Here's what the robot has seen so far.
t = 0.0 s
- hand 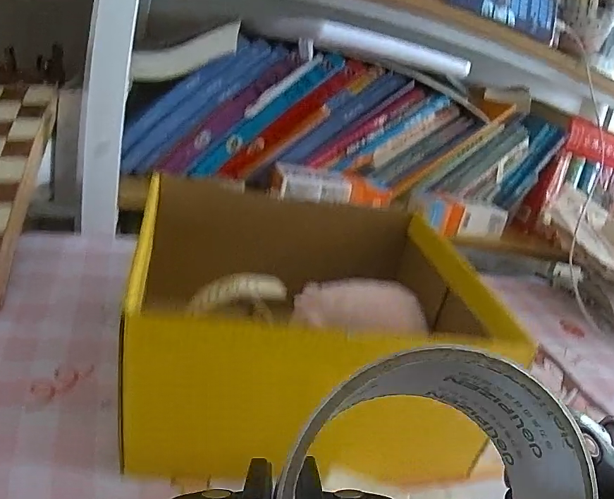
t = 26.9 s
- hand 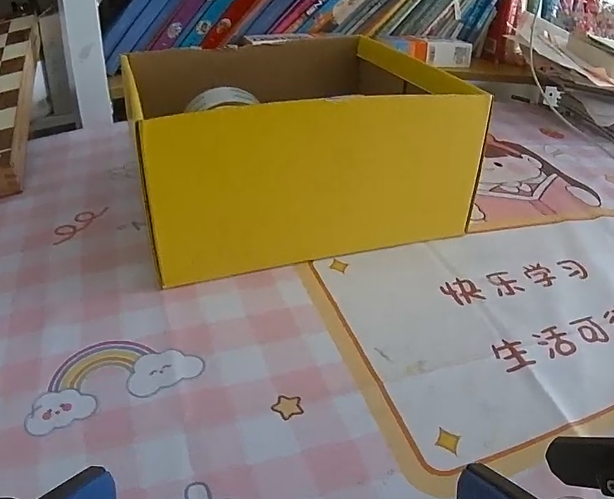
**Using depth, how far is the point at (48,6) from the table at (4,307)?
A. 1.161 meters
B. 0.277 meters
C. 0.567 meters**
C

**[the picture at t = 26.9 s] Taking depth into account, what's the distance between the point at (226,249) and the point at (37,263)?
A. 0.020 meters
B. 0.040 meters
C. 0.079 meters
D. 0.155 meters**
D

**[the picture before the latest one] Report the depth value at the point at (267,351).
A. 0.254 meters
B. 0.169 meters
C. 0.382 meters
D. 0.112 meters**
A

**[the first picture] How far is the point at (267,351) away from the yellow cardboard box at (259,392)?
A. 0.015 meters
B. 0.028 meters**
B

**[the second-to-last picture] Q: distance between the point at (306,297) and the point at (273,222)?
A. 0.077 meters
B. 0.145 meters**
A

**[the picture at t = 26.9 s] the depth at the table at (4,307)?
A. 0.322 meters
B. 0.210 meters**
A

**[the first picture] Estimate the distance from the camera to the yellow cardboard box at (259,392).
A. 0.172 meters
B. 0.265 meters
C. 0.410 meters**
B

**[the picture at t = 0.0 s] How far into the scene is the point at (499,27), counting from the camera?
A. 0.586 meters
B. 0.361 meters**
A

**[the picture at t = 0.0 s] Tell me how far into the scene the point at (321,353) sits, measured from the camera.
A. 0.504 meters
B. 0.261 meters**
B

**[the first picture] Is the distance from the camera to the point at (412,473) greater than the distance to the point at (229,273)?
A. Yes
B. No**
B

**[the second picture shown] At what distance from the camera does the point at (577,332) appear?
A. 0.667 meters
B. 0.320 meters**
B

